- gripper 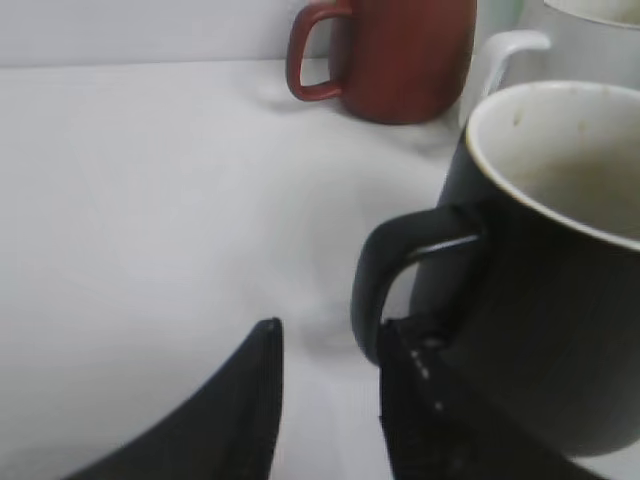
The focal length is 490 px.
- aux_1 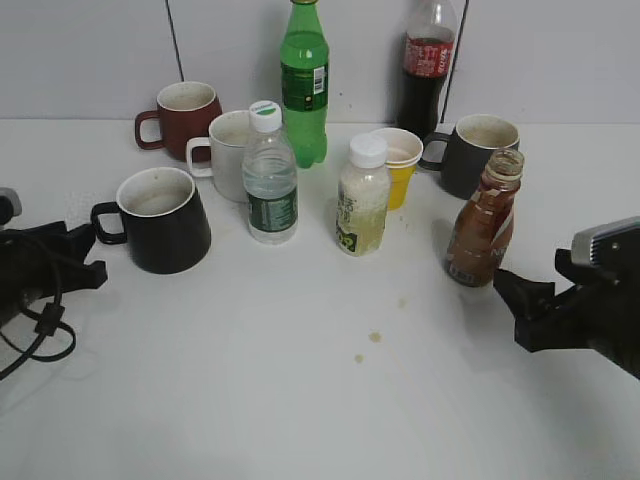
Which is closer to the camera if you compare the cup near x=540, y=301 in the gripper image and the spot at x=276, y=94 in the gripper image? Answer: the cup near x=540, y=301 in the gripper image
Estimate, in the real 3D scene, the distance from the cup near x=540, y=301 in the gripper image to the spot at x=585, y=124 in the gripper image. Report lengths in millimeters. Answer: approximately 79 mm
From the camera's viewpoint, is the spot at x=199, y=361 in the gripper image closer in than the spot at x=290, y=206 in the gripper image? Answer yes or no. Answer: yes
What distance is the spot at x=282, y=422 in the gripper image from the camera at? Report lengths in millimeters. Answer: approximately 162 mm
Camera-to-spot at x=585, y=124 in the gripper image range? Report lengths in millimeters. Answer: approximately 171 mm
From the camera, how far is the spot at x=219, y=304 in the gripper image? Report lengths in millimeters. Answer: approximately 198 mm
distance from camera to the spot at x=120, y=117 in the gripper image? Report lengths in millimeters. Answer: approximately 307 mm
